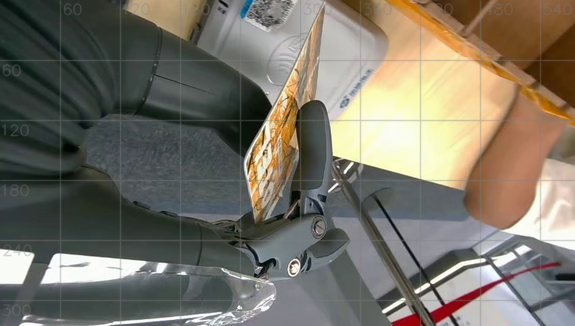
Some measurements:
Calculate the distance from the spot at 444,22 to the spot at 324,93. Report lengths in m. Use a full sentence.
The vector from the spot at 444,22 to the spot at 324,93 has a length of 0.097 metres.

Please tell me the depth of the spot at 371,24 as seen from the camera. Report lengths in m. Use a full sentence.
The depth of the spot at 371,24 is 0.188 metres.

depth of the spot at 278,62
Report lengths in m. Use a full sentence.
Judging by eye, the spot at 278,62 is 0.184 metres from the camera.

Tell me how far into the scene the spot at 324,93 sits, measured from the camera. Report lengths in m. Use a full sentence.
The picture puts the spot at 324,93 at a depth of 0.215 metres.

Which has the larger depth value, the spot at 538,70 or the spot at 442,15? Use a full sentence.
Between the spot at 442,15 and the spot at 538,70, the one that lies farther from the camera is the spot at 538,70.

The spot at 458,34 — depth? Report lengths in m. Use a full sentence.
Looking through the camera, the spot at 458,34 is about 0.134 metres away.

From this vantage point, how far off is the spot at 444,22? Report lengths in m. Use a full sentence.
The distance between the lens and the spot at 444,22 is 0.128 metres.

